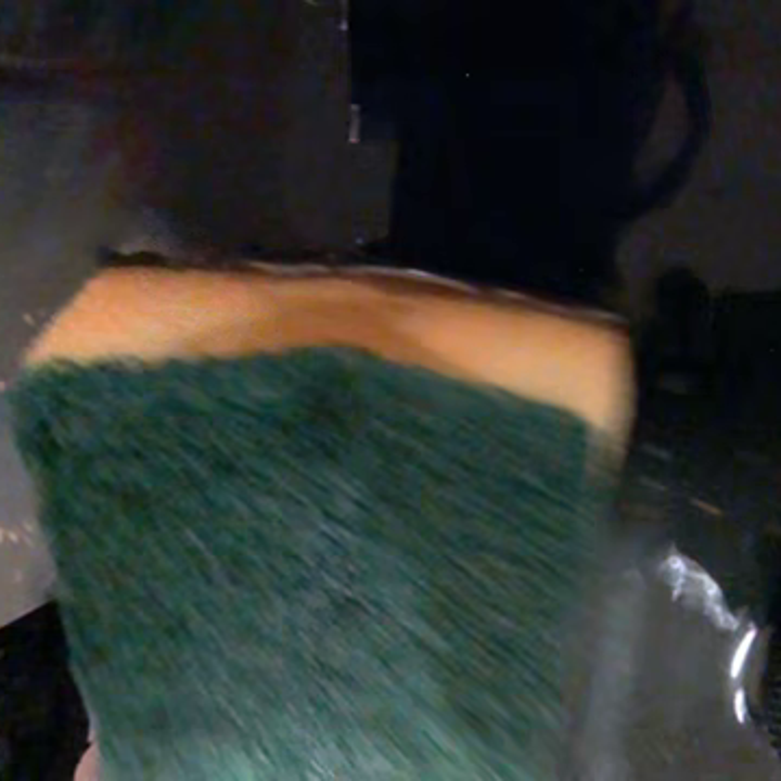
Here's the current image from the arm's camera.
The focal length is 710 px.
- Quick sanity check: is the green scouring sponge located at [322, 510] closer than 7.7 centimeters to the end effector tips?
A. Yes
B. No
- A
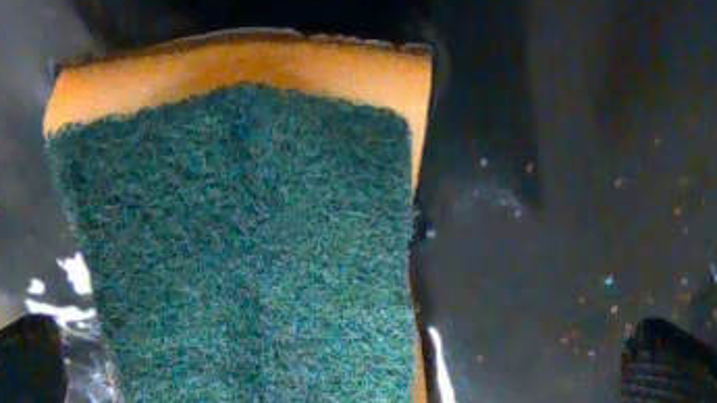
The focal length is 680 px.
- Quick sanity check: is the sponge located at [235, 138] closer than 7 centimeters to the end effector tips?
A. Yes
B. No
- A
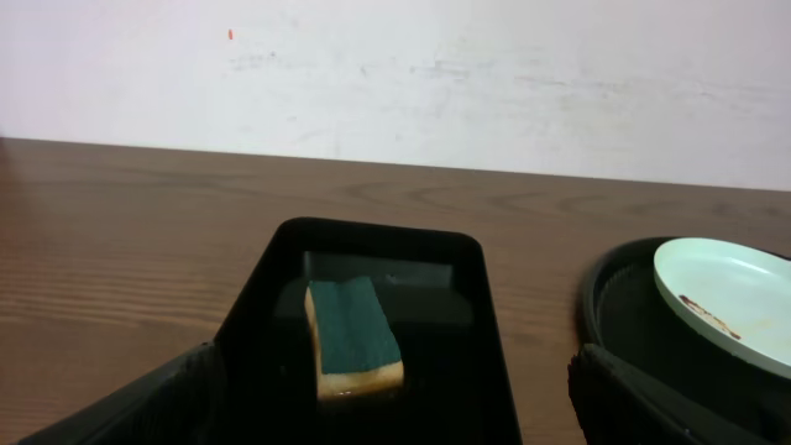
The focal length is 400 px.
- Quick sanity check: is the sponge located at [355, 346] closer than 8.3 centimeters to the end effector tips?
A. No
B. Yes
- A
